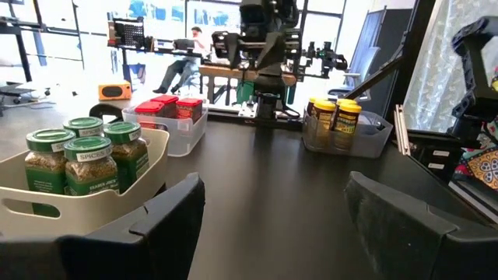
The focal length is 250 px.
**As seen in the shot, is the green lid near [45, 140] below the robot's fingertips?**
no

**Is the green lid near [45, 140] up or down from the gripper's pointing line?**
down

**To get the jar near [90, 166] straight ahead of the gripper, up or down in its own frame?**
down

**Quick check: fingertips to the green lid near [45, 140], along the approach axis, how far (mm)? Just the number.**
169

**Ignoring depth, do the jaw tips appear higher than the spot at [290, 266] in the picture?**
yes

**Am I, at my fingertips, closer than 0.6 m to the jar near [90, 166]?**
yes

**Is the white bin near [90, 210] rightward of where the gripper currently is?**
no

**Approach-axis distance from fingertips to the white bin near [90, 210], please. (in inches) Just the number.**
5.0

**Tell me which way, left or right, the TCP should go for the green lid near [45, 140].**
left

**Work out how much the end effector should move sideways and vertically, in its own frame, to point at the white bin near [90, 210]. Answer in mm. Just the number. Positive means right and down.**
[-180, 102]

